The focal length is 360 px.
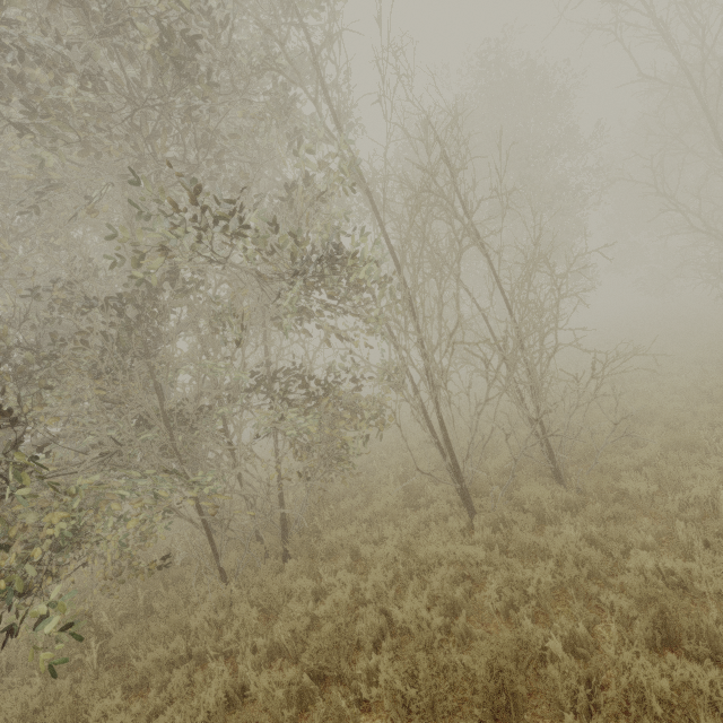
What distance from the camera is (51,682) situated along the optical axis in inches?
213

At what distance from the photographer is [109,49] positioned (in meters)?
5.09

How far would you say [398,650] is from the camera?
4.24 metres

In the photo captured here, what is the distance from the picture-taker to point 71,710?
4.57 m

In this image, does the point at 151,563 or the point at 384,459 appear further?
the point at 384,459

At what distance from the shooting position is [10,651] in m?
6.62

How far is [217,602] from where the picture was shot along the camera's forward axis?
6.25 meters

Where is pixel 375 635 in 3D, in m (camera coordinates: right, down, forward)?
(0.19, 3.69, 4.87)

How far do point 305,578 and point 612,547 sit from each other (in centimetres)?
473

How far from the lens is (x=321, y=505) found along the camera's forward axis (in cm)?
871

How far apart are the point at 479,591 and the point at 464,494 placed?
1780 millimetres

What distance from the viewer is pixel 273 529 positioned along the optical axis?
347 inches

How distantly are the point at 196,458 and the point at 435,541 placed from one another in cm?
490

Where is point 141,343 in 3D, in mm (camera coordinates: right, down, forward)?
(-4041, -322, 6648)

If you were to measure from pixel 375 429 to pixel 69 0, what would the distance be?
46.4 ft

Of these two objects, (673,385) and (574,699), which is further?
(673,385)

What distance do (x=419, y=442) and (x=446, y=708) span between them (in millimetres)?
9044

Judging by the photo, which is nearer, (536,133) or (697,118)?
(697,118)

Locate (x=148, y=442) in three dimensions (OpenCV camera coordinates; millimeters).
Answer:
(-4206, 1595, 7141)

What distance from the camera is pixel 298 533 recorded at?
26.6 feet

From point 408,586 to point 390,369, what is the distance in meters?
4.27

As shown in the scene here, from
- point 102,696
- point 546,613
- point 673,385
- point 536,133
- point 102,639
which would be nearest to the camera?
point 546,613

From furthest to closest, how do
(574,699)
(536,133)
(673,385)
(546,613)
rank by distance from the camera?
(536,133) → (673,385) → (546,613) → (574,699)
